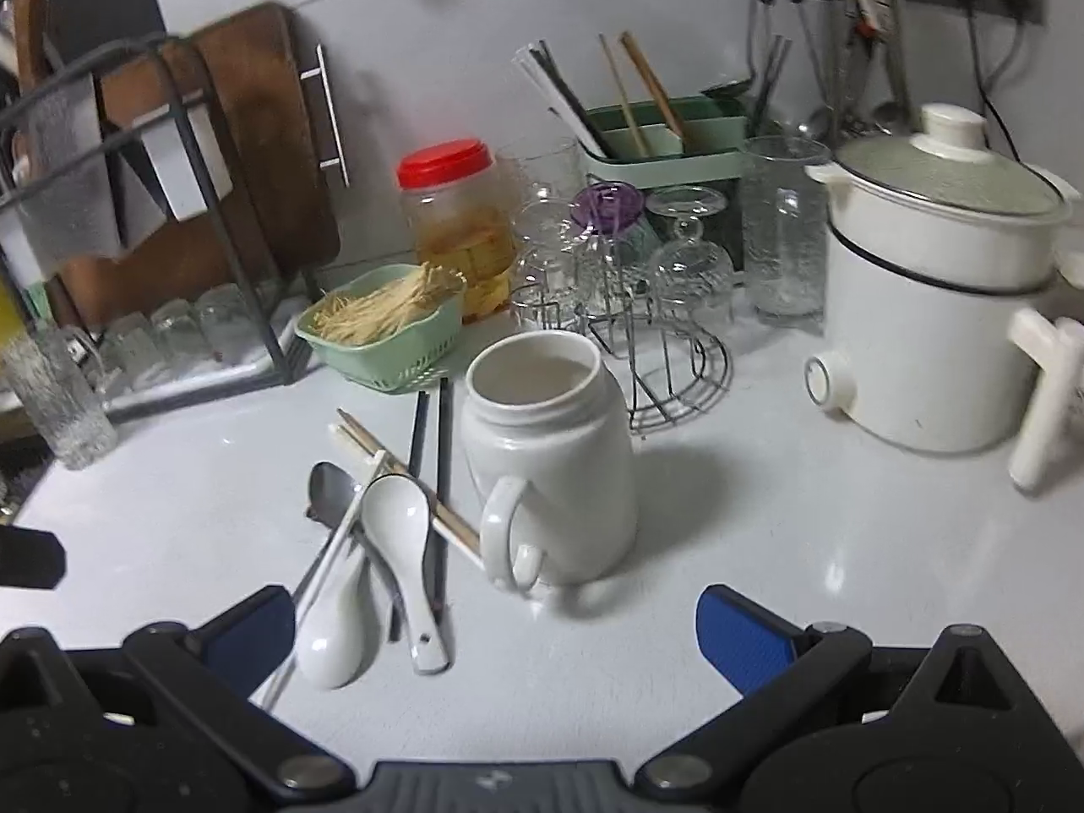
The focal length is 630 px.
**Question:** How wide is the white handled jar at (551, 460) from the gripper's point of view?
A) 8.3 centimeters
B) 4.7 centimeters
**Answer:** A)

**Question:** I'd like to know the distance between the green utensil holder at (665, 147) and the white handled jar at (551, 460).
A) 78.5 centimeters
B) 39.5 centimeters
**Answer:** B)

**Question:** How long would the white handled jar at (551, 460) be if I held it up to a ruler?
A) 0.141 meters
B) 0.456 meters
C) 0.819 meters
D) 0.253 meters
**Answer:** A)

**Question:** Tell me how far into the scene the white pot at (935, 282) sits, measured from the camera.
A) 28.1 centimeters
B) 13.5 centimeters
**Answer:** A)

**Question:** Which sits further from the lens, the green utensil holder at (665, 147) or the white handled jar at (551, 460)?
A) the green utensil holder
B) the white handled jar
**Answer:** A)

